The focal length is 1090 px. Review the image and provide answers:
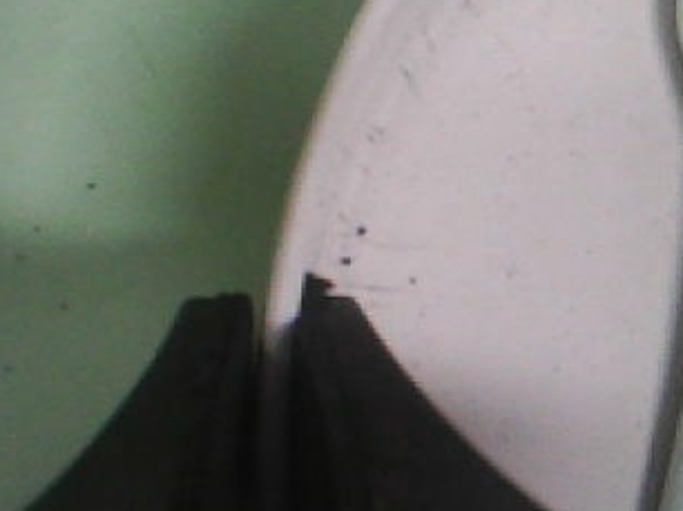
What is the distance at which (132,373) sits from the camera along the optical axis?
15.1 cm

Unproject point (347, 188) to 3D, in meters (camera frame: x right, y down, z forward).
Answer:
(0.001, -0.009, 0.144)

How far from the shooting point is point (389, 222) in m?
0.15

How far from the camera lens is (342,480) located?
8.6cm

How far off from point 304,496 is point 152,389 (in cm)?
1.8

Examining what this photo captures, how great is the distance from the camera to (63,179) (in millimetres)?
148

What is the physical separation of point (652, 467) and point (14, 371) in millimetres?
101

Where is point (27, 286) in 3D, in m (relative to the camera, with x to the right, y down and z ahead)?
(-0.041, 0.004, 0.143)

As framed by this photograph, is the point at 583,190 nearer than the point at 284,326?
No

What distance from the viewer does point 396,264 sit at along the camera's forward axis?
0.15 metres

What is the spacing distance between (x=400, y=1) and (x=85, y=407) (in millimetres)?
67

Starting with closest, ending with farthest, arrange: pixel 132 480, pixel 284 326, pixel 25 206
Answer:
1. pixel 132 480
2. pixel 284 326
3. pixel 25 206

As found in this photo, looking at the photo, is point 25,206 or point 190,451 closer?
point 190,451

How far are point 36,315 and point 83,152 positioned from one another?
23 mm

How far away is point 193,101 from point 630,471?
89 mm

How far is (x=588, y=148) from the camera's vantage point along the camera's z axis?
0.566 ft

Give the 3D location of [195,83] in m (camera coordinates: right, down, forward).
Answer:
(-0.022, -0.026, 0.163)

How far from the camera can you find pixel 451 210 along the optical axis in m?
0.16

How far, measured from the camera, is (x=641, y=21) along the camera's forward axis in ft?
0.58

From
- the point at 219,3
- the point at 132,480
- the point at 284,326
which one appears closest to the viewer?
the point at 132,480

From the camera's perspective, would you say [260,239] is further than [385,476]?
Yes

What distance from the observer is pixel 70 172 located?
0.488 ft

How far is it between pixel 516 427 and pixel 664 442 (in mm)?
31
